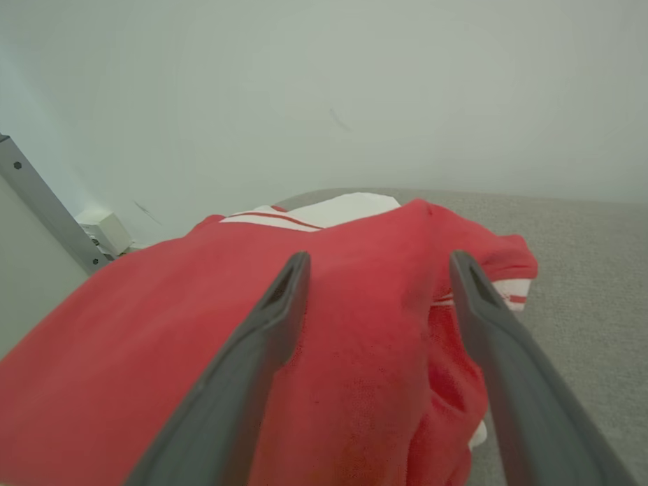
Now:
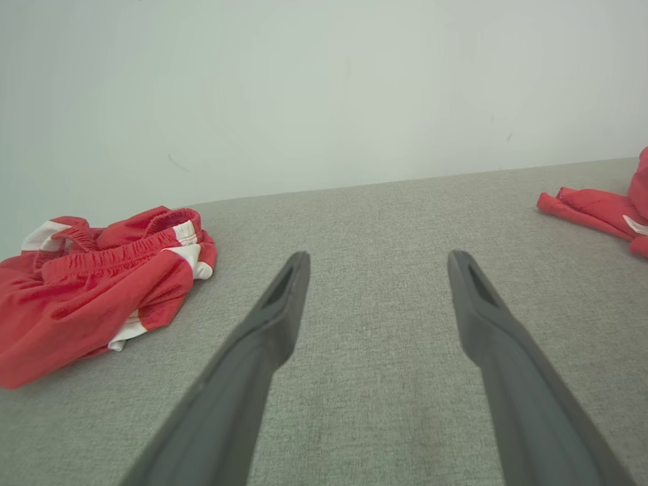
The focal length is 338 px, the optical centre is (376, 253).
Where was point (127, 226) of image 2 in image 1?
hidden
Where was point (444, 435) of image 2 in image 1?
out of view
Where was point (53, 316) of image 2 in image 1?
out of view
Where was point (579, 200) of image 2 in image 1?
out of view
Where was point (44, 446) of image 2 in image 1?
out of view
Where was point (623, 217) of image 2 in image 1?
out of view
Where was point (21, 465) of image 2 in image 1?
out of view
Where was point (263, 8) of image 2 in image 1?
out of view
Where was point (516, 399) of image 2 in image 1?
on the gripper
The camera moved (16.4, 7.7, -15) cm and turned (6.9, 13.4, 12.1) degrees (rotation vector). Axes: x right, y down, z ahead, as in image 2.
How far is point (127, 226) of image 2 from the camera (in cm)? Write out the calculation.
Match in image 1: hidden, so can't triangulate
Depth by eye ≈ 32.8 cm
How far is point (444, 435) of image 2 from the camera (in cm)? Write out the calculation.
Match in image 1: out of view, so can't triangulate
Depth by eye ≈ 17.3 cm
